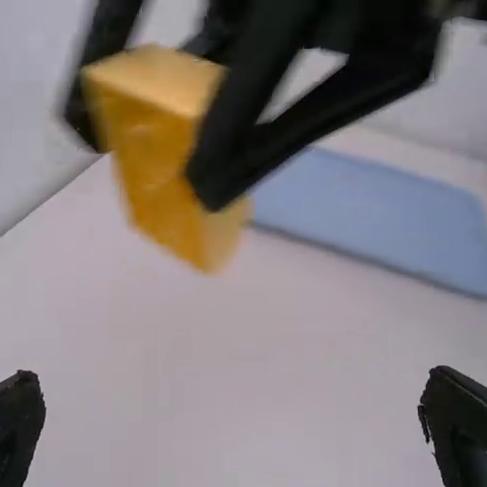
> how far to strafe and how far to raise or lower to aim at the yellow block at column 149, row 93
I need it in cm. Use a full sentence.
Move 1.7 centimeters left and 6.5 centimeters up to align with the yellow block.
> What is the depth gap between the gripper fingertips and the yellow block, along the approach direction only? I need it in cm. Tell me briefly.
Looks like 1.7 centimeters.
